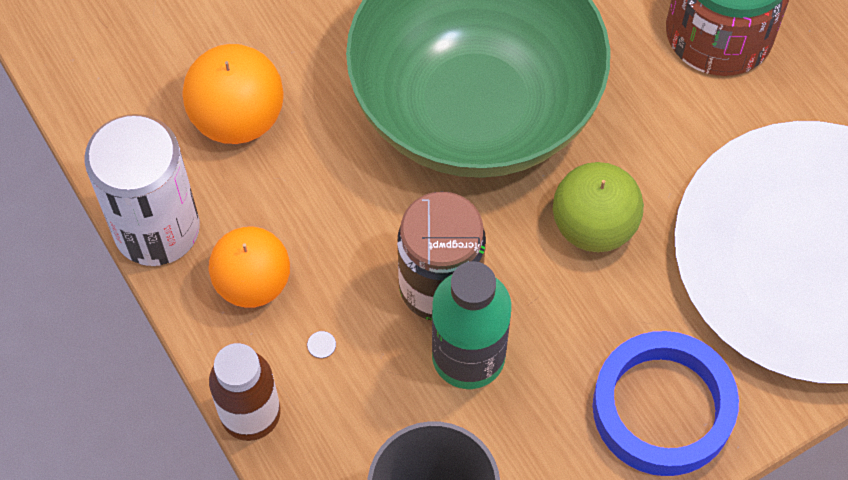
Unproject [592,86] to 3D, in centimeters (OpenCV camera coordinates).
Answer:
(12.9, -11.8, 124.0)

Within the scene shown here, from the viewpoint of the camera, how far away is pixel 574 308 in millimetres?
1206

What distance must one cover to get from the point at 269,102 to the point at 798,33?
0.434 metres

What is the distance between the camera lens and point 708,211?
122.4 centimetres

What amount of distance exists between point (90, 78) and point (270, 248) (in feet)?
0.784

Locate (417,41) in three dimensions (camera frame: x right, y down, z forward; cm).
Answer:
(-0.5, -15.8, 129.0)

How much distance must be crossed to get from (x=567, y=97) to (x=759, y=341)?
24.3 cm

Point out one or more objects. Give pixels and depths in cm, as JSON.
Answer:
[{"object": "jar", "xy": [436, 246], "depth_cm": 111.6}, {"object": "bottle", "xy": [244, 392], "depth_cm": 109.2}]

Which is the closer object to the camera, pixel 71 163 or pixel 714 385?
pixel 714 385

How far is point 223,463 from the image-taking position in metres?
2.123

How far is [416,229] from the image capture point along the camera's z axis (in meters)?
1.122

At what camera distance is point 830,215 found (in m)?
1.235

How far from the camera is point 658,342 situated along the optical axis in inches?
45.98

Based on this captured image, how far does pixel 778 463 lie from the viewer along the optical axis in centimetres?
116.5

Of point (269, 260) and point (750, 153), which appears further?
point (750, 153)

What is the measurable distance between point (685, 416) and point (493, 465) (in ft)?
0.629

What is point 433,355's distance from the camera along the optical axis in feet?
3.837
